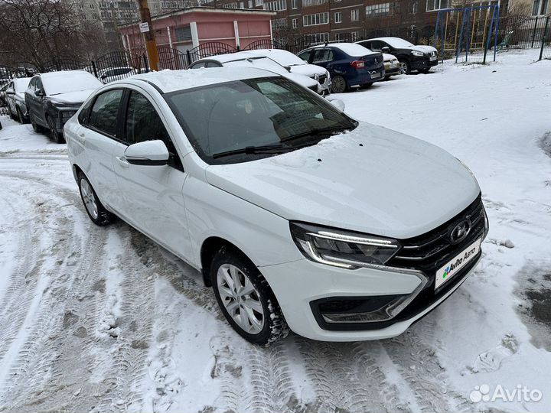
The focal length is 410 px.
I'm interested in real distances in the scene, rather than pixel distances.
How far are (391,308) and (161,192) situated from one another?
75.9 inches

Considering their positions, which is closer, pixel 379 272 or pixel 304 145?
pixel 379 272

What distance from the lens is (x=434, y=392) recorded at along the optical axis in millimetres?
2307

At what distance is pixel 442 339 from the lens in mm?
2660

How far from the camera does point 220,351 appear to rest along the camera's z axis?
277 cm

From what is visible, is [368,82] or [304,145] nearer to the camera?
[304,145]

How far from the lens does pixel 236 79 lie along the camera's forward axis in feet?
11.9

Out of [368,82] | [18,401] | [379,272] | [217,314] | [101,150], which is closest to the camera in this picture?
[379,272]

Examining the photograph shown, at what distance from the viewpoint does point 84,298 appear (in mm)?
3562

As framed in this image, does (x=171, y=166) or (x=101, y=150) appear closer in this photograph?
(x=171, y=166)

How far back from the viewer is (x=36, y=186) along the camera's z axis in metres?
6.98

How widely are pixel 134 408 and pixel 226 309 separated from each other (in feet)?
2.74

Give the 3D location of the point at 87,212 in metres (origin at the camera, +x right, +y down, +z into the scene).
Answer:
(-2.46, 0.08, 5.30)

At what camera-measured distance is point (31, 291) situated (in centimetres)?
376

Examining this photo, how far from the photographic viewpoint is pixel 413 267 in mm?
2188

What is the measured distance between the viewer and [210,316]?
3133 mm

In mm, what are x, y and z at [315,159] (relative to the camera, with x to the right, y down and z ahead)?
(277, -324, 2797)

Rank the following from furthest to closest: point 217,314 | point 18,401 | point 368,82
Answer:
point 368,82 > point 217,314 > point 18,401

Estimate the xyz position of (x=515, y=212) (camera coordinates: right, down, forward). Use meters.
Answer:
(2.48, 0.06, 4.20)

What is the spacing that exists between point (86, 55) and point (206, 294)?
36.8 metres

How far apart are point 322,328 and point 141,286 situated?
6.58 feet

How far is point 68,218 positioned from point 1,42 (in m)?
19.9

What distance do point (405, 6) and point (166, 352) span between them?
5061cm
